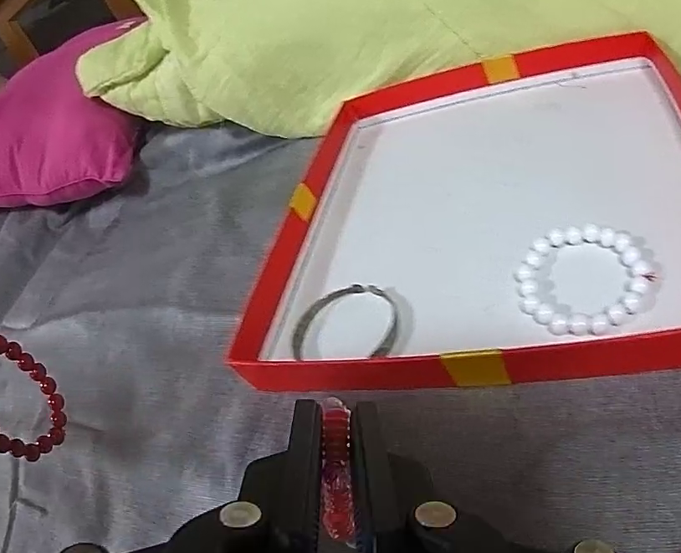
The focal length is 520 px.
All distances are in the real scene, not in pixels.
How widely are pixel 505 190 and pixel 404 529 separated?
25.9 cm

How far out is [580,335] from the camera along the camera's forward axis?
20.8 cm

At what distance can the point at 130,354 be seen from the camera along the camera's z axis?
36.2 cm

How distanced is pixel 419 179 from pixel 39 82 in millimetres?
607

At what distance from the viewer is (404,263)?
29.5 cm

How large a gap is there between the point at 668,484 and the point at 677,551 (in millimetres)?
27

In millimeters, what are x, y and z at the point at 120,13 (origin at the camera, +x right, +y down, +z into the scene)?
(-434, -524, 860)

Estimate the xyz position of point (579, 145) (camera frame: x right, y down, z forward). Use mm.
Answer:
(150, -82, 291)

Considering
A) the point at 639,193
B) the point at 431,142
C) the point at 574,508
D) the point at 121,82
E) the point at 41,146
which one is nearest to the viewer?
the point at 574,508

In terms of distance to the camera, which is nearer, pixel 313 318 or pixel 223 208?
pixel 313 318

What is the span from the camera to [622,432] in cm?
17.4

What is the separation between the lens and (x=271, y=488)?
3.33 inches

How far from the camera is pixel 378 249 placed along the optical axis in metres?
0.31

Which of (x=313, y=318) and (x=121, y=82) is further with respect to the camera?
(x=121, y=82)

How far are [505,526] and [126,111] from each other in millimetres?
598

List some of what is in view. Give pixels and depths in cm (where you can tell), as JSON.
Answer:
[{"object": "white floor", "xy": [463, 255], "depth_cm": 27.7}, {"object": "dark red bead bracelet", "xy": [20, 402]}, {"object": "white bead bracelet", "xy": [585, 281]}, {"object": "pink bead bracelet", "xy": [335, 486]}, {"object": "metal bangle", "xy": [350, 323]}]

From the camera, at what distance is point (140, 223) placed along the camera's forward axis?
1.811 feet

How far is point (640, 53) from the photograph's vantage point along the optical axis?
313 millimetres
